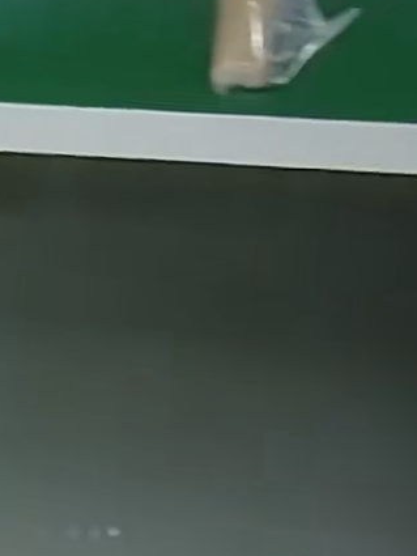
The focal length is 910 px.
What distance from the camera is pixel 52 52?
829mm

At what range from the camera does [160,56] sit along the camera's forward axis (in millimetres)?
833

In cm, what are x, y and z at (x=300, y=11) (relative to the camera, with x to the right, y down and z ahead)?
(5.8, -17.0, 57.8)

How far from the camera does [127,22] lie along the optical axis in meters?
0.825

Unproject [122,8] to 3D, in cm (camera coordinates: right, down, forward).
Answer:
(-7.9, -24.9, 82.1)

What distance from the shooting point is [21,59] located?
827mm

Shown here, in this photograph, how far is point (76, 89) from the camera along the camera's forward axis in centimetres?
84.2

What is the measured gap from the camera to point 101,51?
833mm

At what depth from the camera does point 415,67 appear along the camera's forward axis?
2.549 feet

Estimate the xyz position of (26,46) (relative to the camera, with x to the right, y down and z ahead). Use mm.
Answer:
(-169, -216, 823)

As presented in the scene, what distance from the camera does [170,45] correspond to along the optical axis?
0.830 meters

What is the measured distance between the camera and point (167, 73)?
2.744ft
